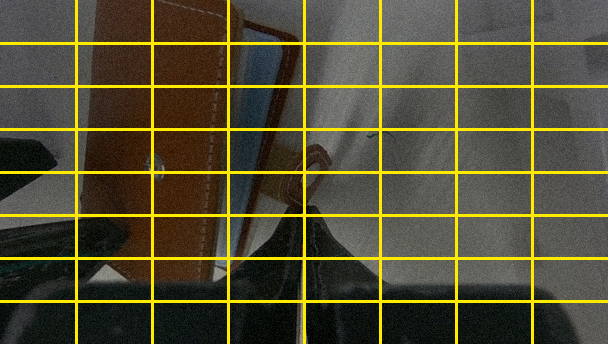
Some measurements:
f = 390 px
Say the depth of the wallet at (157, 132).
4.8 inches
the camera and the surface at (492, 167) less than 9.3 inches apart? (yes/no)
yes
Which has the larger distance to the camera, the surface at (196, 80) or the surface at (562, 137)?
the surface at (562, 137)
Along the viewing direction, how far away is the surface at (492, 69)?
5.0 inches
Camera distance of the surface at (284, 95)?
5.8 inches
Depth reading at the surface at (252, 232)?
6.3 inches
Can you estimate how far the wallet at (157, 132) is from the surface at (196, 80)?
0.9 inches
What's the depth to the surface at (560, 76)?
2.6 inches
